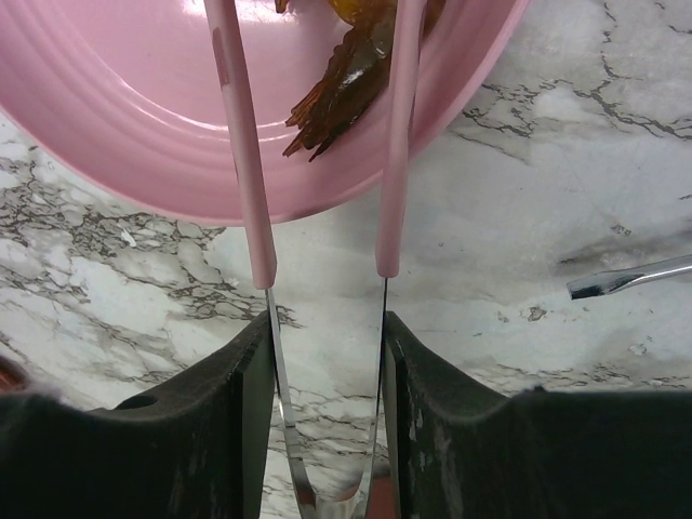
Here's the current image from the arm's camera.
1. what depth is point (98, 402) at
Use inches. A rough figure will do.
11
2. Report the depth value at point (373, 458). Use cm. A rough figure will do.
23
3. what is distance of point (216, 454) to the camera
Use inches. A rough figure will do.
3
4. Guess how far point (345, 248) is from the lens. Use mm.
175
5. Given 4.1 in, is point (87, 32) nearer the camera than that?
no
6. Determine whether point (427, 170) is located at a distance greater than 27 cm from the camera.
no
